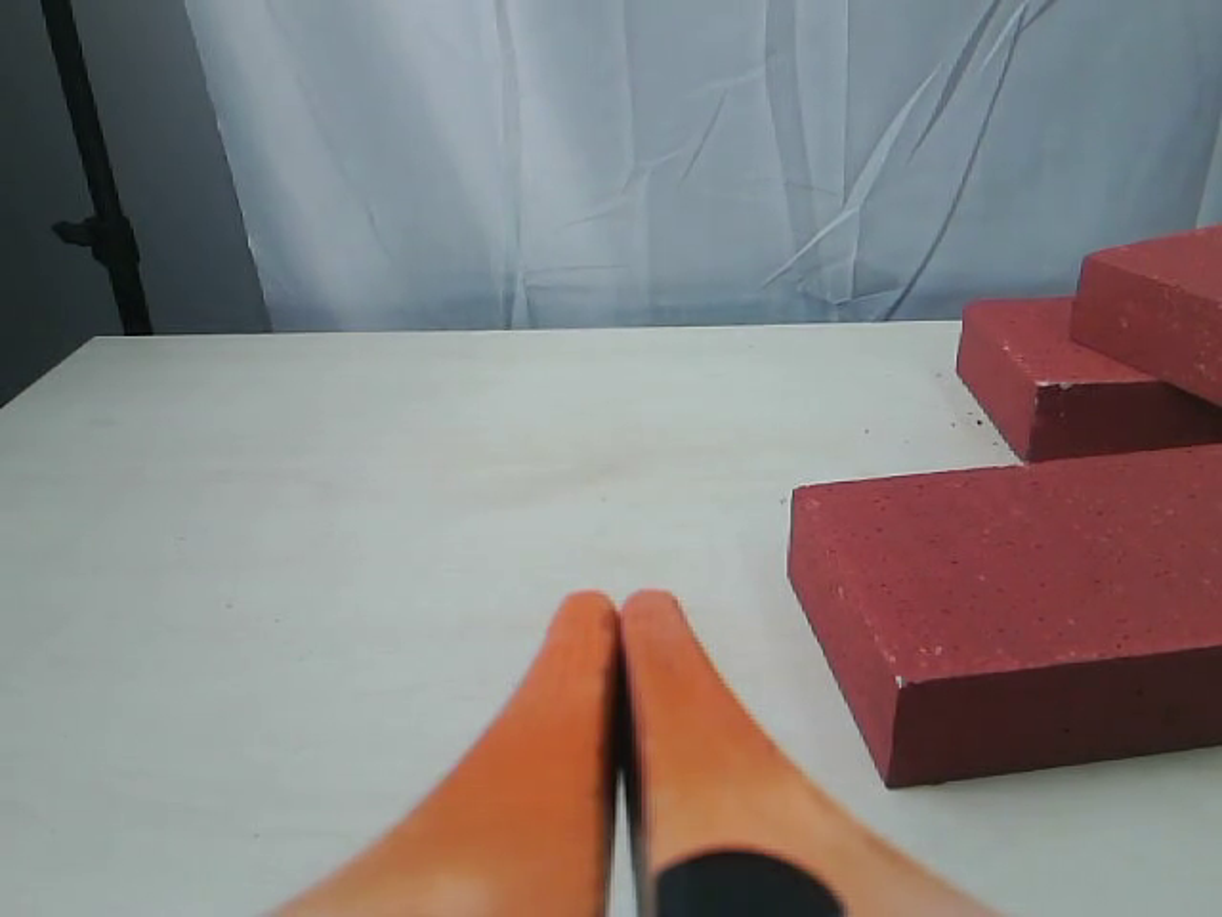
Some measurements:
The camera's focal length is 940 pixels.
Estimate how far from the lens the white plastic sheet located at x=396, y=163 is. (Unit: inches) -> Depth: 27.2 inches.
